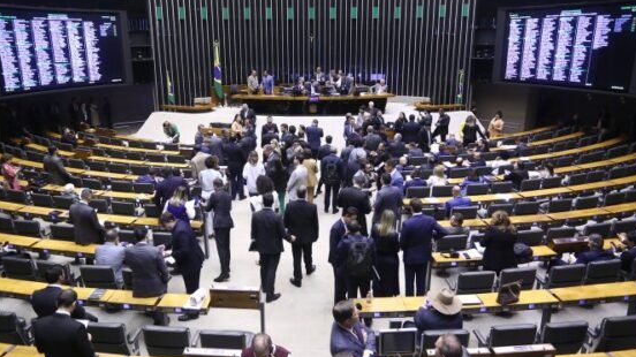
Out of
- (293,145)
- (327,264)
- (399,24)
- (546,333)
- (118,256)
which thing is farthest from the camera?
(399,24)

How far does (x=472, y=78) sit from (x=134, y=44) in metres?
12.9

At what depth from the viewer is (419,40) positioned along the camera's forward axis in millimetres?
19840

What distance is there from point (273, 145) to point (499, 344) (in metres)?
5.91

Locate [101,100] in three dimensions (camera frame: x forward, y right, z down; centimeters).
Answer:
(1902, -841, -303)

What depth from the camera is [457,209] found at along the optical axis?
7557 millimetres

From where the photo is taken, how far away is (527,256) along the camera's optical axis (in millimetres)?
6320

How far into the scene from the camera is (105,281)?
587 centimetres

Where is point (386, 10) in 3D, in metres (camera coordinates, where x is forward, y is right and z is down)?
(20.02, 2.79, -6.83)

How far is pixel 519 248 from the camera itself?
633 cm

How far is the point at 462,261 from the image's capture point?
6.28m

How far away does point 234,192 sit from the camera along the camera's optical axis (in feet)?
34.8

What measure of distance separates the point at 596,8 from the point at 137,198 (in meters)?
12.0

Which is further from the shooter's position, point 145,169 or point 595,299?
point 145,169

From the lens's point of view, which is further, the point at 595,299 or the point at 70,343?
the point at 595,299

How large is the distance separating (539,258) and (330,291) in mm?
2859

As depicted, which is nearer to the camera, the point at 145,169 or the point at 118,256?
the point at 118,256

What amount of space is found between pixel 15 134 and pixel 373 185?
11.1m

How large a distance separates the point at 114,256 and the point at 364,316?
10.5ft

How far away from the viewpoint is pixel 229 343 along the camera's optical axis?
448cm

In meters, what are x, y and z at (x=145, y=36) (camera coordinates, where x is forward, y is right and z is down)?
(18.50, -6.53, -5.39)

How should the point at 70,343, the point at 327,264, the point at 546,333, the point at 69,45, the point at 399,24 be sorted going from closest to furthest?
the point at 70,343
the point at 546,333
the point at 327,264
the point at 69,45
the point at 399,24

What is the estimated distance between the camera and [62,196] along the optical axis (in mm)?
8543
